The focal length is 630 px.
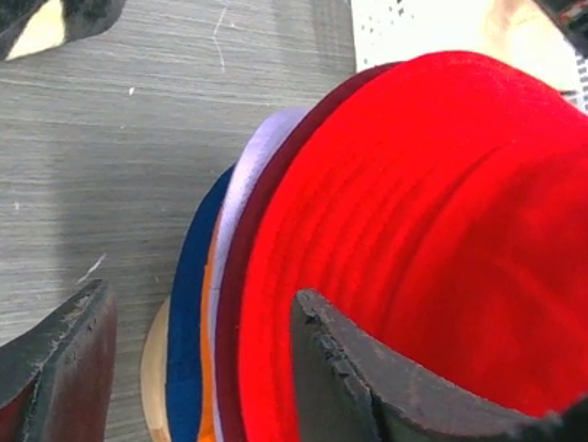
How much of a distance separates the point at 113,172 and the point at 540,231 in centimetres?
27.2

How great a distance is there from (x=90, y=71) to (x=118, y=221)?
0.324 feet

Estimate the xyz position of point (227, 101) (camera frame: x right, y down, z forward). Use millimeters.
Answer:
(-50, -87, 453)

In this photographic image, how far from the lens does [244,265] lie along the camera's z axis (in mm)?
224

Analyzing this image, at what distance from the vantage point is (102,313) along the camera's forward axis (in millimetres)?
124

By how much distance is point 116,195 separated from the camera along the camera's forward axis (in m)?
0.38

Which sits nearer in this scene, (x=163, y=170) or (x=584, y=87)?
(x=163, y=170)

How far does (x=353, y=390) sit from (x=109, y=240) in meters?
0.31

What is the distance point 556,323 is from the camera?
0.17m

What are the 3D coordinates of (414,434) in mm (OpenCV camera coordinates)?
(11, 21, 63)

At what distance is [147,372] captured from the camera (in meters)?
0.35

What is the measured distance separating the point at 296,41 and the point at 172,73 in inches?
5.04

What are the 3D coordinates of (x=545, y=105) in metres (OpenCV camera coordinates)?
(0.086, -0.040, 0.232)

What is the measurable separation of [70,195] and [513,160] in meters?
0.25

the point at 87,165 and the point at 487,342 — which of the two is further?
the point at 87,165

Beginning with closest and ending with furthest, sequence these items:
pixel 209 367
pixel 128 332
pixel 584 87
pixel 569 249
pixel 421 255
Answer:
pixel 569 249, pixel 421 255, pixel 209 367, pixel 128 332, pixel 584 87

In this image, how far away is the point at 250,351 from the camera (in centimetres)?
22.1

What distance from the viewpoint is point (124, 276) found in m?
0.37

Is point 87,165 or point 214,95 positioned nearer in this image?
point 87,165

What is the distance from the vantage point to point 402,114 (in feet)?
0.74

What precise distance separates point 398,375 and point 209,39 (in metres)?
0.40

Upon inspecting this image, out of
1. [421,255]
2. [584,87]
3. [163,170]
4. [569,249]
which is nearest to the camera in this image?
[569,249]

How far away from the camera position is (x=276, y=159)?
9.16 inches
